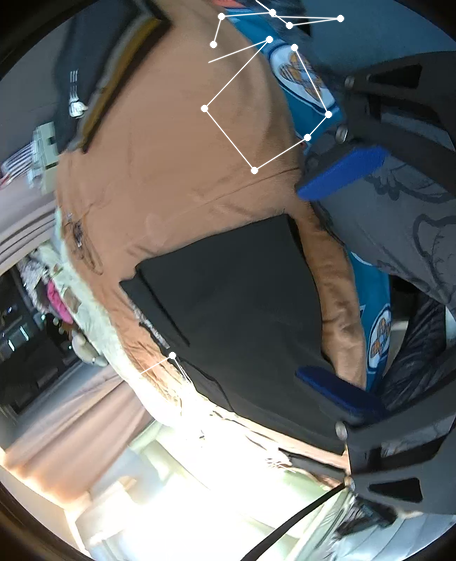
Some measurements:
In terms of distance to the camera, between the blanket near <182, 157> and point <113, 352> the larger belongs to point <113, 352>.
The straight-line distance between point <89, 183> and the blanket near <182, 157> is 0.338 m.
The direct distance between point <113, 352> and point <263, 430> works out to 0.987 m.
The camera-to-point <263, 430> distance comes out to 0.644 m.
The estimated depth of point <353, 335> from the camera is 0.254 m.
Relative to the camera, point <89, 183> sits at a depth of 0.391 m.
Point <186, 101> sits 0.170 m from the camera.
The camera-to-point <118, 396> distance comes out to 1.606 m.
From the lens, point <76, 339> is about 1.475 m away.
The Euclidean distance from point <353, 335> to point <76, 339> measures 1.980 m.
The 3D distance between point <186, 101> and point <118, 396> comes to 2.135 m.
